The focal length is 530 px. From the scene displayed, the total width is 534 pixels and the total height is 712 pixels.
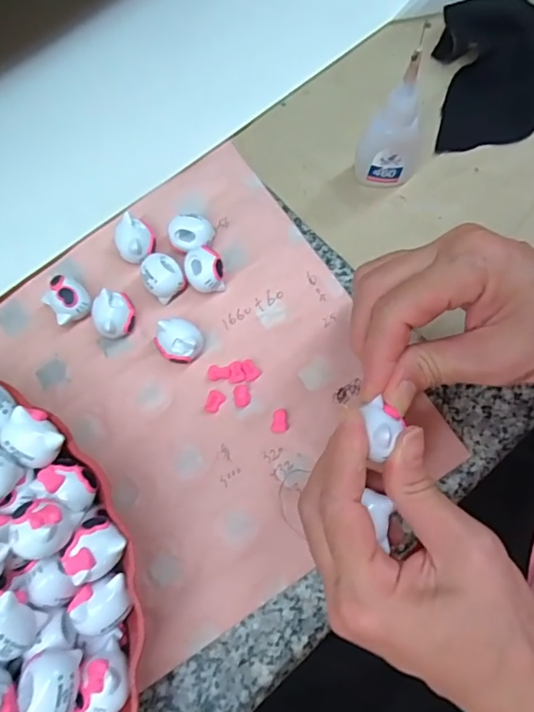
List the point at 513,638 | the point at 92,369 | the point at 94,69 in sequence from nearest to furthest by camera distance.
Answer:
the point at 513,638
the point at 92,369
the point at 94,69

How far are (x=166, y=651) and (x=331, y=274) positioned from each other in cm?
21.8

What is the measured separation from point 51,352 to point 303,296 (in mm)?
149

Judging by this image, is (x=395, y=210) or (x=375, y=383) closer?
(x=375, y=383)

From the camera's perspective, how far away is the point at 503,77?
0.336 metres

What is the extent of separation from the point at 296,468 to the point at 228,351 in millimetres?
76

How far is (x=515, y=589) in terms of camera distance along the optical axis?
19.3 centimetres

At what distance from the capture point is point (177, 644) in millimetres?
258

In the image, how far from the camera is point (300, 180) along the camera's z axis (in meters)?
0.336

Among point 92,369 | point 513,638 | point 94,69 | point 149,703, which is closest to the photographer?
point 513,638

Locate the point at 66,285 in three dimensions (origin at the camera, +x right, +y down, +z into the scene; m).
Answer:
(-0.111, -0.039, 0.292)

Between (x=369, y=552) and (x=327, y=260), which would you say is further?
(x=327, y=260)

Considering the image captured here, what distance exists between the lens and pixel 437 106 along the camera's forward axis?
0.341 metres

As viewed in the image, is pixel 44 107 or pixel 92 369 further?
pixel 44 107

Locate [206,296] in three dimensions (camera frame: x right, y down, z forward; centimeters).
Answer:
(-3.6, -3.5, 30.9)

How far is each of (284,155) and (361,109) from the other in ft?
0.200

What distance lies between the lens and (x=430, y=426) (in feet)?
0.935

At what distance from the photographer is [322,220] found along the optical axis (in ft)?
1.073

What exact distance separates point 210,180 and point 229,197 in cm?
1.7

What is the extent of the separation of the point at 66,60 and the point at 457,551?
40.0 cm

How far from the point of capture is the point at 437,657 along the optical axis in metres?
0.190

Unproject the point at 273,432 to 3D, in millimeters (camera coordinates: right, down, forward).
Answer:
(4, 42, 287)

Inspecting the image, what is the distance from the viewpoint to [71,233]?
432 millimetres
